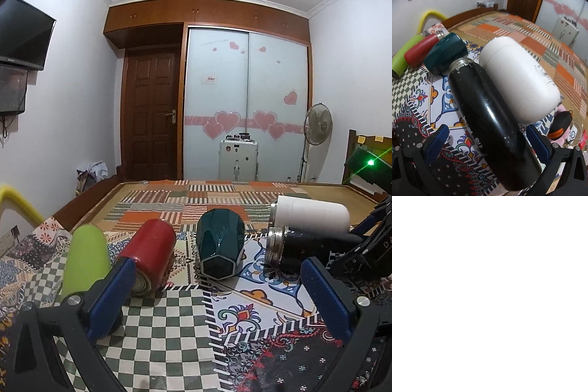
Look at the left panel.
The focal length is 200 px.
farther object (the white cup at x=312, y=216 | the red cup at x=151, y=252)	the white cup
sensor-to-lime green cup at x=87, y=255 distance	18.5 centimeters
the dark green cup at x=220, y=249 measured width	6.3 centimeters
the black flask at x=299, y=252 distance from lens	23.4 centimeters
